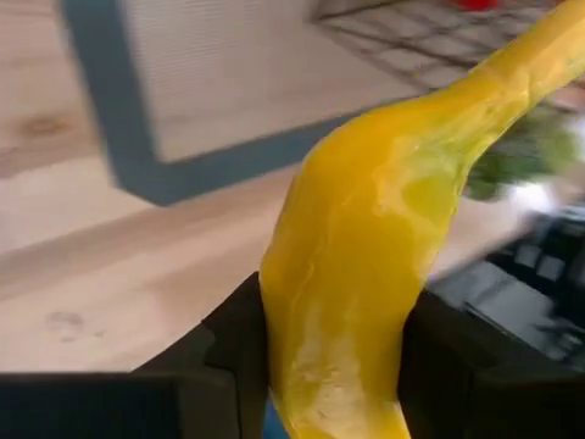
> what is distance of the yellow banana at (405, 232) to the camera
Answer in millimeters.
76 mm.
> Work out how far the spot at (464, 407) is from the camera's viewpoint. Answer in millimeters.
61 mm.
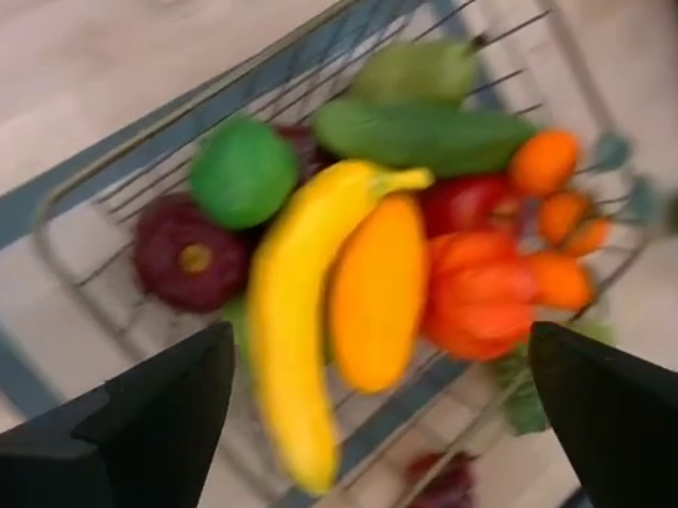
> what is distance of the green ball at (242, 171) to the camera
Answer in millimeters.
205 mm.
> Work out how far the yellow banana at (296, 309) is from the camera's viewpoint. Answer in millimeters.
234 mm.
